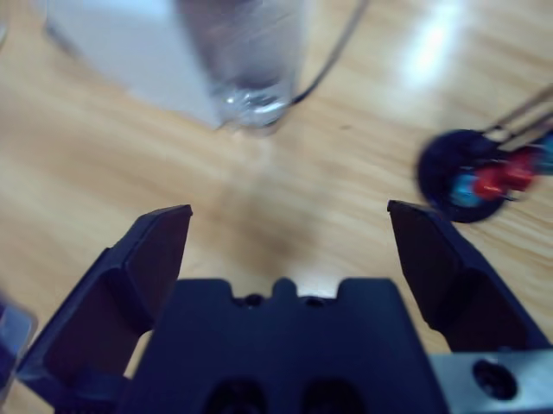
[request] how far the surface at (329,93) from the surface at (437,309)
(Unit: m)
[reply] Approximately 0.297 meters
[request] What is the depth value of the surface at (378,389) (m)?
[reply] Approximately 0.040 meters
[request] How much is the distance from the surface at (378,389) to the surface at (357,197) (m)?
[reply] Approximately 0.268 meters
